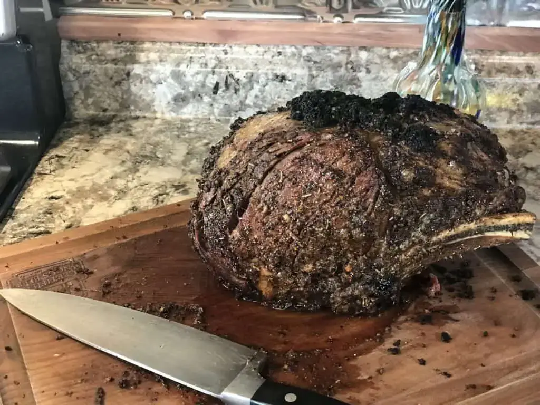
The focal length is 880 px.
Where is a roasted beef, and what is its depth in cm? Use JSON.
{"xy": [351, 201], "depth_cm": 56.6}
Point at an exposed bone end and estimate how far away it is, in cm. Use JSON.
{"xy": [480, 234], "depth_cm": 59.0}
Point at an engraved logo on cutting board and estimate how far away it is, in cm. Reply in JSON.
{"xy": [54, 277], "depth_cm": 63.4}
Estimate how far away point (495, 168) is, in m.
0.583
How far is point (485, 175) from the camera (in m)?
0.577
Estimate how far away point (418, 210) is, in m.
0.572
